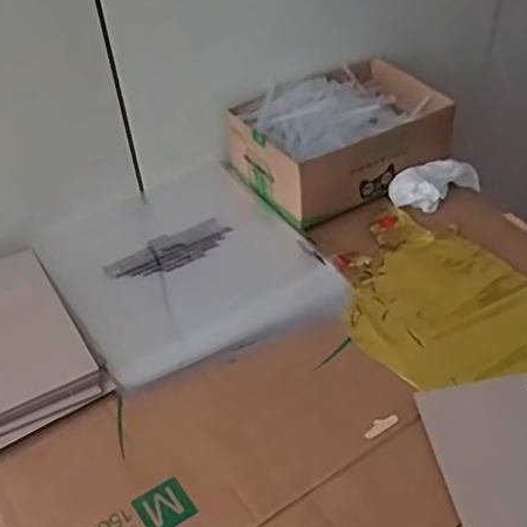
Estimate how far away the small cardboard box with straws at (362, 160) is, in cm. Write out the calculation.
Opposite edges: (241, 180), (444, 94)
True size ≈ 21.2 cm
Apparent size = √((444 − 241)² + (180 − 94)²) = 220 px
Focal length ≈ 680 px
Distance from the camera = focal length × true size ÷ apparent size = 680 × 21.2 ÷ 220 = 65.5 cm
